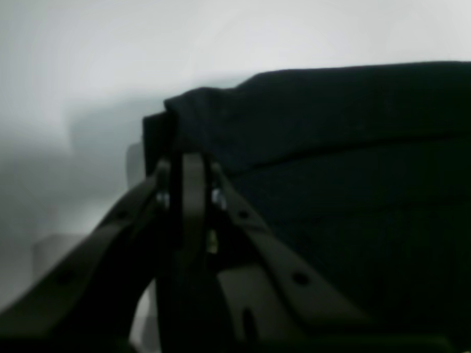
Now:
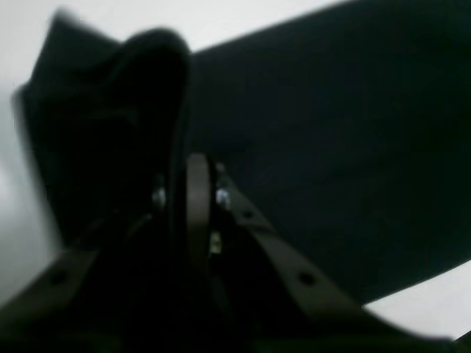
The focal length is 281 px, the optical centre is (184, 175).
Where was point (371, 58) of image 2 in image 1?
out of view
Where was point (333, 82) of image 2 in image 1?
out of view
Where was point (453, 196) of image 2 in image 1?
out of view
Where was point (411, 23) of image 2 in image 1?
out of view
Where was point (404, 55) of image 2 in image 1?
out of view
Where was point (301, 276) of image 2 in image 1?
on the gripper
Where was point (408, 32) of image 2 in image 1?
out of view
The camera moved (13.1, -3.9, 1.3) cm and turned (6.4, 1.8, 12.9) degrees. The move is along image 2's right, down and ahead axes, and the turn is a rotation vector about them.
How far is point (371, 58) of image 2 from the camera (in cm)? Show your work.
Same point in image 1: out of view, so can't triangulate
Estimated depth: about 16.4 cm
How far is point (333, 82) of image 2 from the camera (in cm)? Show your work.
Same point in image 1: out of view, so can't triangulate
Estimated depth: about 16.3 cm
